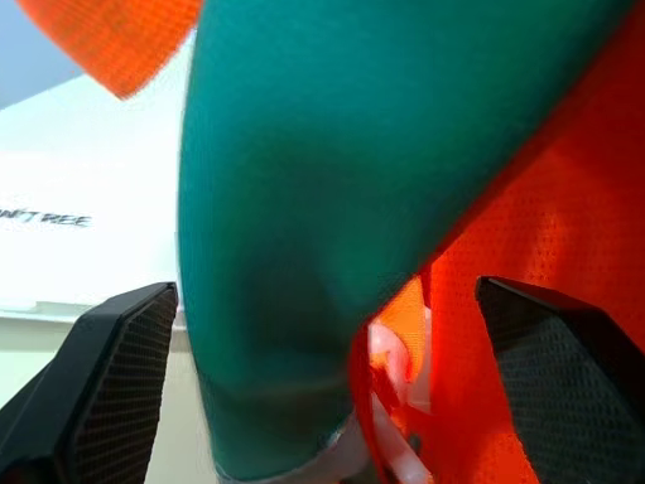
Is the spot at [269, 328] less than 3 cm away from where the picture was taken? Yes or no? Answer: no
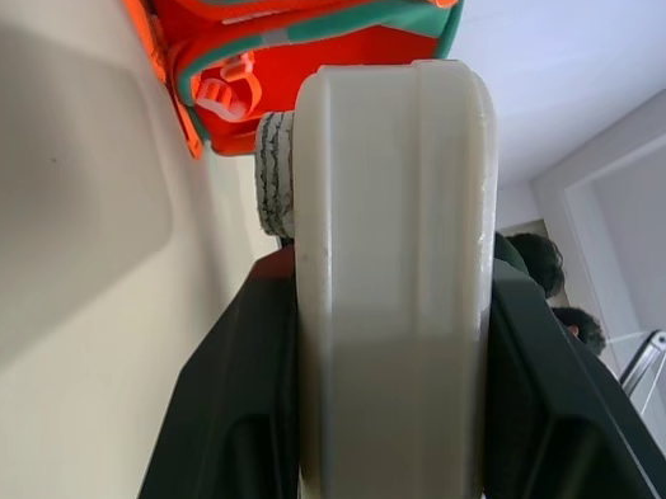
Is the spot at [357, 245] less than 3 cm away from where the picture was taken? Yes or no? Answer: no
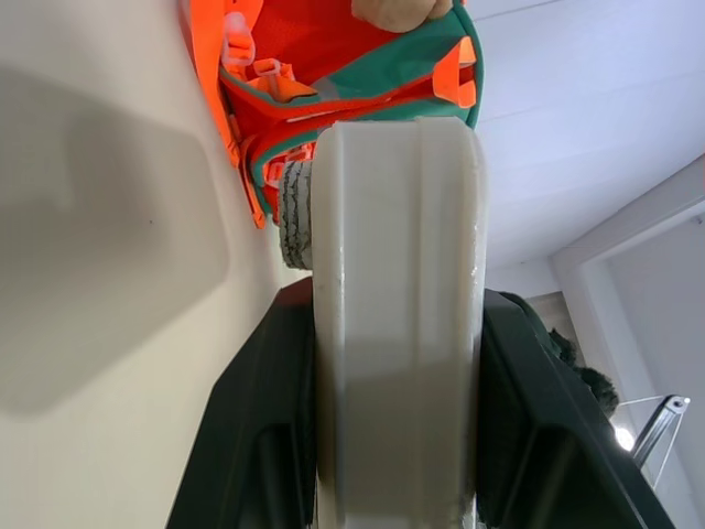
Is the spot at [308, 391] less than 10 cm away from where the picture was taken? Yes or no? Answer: yes
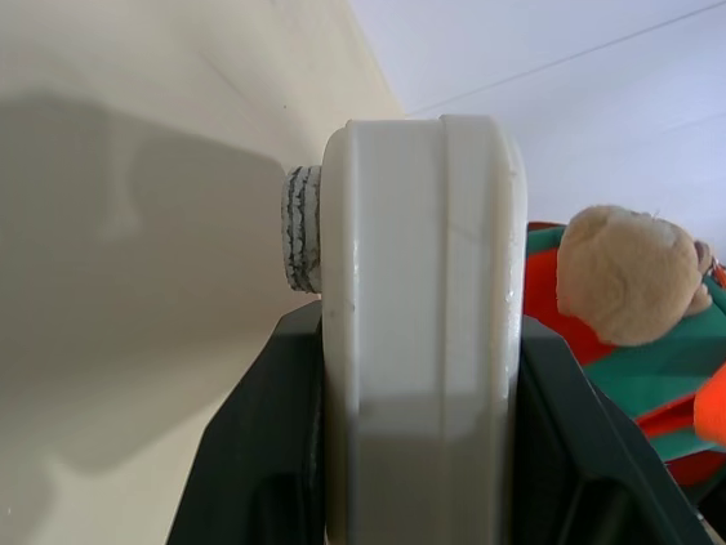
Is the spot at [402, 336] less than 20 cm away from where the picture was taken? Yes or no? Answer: yes
